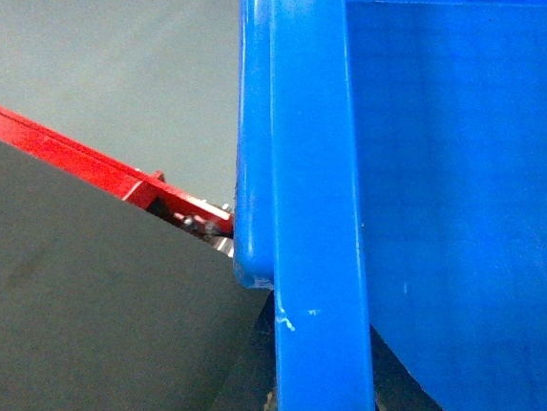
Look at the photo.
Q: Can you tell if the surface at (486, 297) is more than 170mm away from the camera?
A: yes
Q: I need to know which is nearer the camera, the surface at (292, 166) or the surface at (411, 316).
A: The surface at (292, 166), I think.
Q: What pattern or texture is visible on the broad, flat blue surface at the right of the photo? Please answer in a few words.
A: A faint grid-like texture
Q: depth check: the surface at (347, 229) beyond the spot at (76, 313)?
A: no
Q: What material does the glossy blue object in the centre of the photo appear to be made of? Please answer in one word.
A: Plastic
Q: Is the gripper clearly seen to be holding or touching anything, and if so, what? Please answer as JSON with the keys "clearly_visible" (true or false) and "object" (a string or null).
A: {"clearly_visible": false, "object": null}
